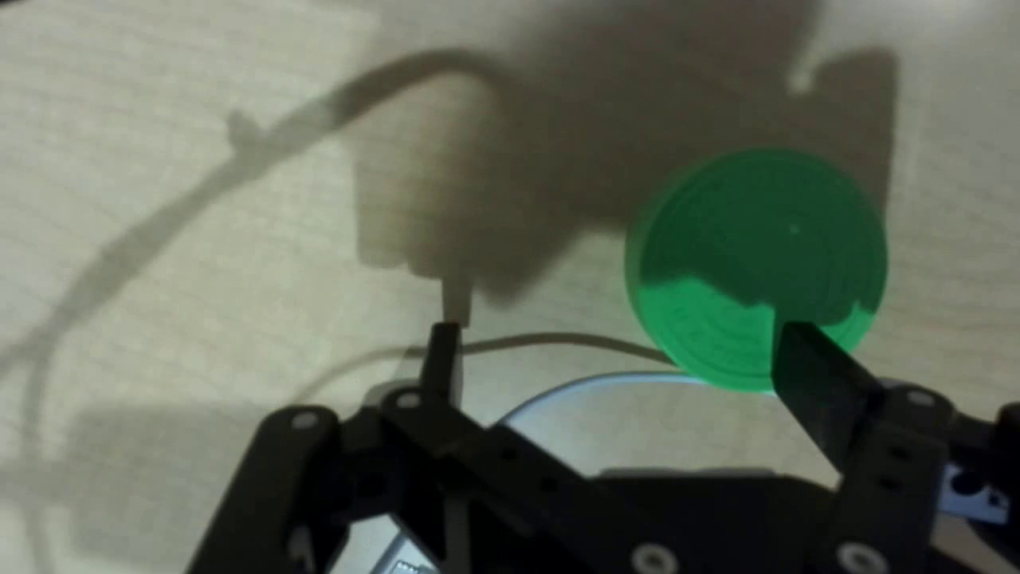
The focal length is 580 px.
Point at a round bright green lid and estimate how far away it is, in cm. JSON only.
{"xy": [755, 241], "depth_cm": 15.2}
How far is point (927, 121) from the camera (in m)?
0.17
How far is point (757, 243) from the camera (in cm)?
15.2
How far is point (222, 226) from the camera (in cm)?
17.4
